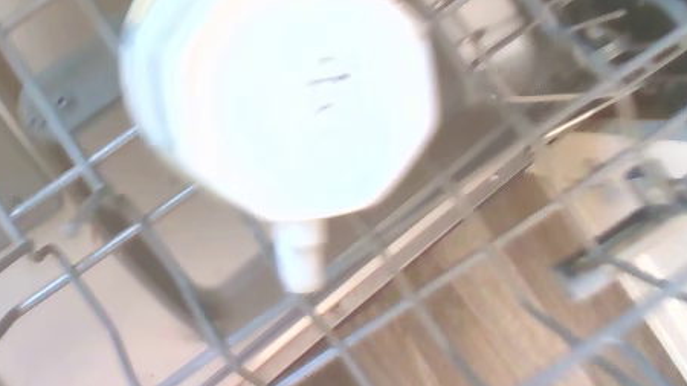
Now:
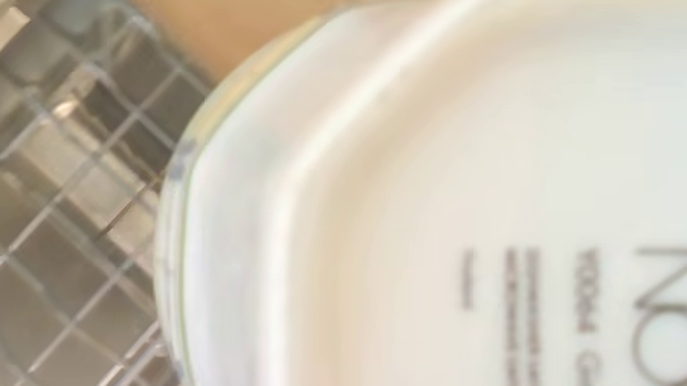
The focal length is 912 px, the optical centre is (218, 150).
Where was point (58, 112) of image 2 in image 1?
out of view
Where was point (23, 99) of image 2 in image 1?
out of view
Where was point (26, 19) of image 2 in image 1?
out of view
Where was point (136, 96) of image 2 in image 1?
out of view
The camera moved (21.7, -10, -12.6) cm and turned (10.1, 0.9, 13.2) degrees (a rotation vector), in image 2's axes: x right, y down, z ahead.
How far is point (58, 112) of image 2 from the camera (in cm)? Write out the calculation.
Same point in image 1: out of view, so can't triangulate
Estimated depth ≈ 45.8 cm
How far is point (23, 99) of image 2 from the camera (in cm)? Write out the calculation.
Same point in image 1: out of view, so can't triangulate
Estimated depth ≈ 45.6 cm
